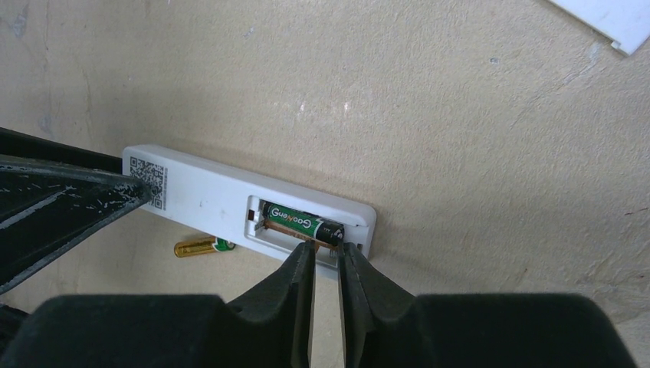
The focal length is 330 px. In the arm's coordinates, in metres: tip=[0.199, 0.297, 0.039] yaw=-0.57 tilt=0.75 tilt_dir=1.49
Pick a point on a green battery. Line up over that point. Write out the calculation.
Green battery: at (301, 220)
Going straight down, the gripper lands at: (329, 245)
Error right in the image ≈ -0.015 m
Error up in the image ≈ 0.009 m
Image right, in the arm's axes = (cos(yaw), sin(yaw)) = (cos(-0.57), sin(-0.57)) = (0.842, -0.540)
Image up, in the arm's axes = (-sin(yaw), cos(yaw)) = (0.540, 0.842)
Move = error right × image right + error up × image up = -0.015 × (0.842, -0.540) + 0.009 × (0.540, 0.842) = (-0.008, 0.016) m
Target = tip + move = (0.199, 0.297) + (-0.008, 0.016) = (0.191, 0.313) m
Length of the move = √((-0.008)² + 0.016²) = 0.018 m
Lined up before the move (within 0.02 m)? 0.018 < 0.02, so yes
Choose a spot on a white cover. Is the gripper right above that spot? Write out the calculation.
White cover: at (606, 19)
Going straight down, the gripper lands at: (329, 245)
Error right in the image ≈ 0.098 m
Error up in the image ≈ 0.090 m
Image right, in the arm's axes = (cos(yaw), sin(yaw)) = (cos(-0.57), sin(-0.57)) = (0.842, -0.540)
Image up, in the arm's axes = (-sin(yaw), cos(yaw)) = (0.540, 0.842)
Move = error right × image right + error up × image up = 0.098 × (0.842, -0.540) + 0.090 × (0.540, 0.842) = (0.131, 0.023) m
Target = tip + move = (0.199, 0.297) + (0.131, 0.023) = (0.330, 0.320) m
Length of the move = √(0.131² + 0.023²) = 0.133 m
Lined up (within 0.02 m)? 0.133 ≥ 0.02, so no
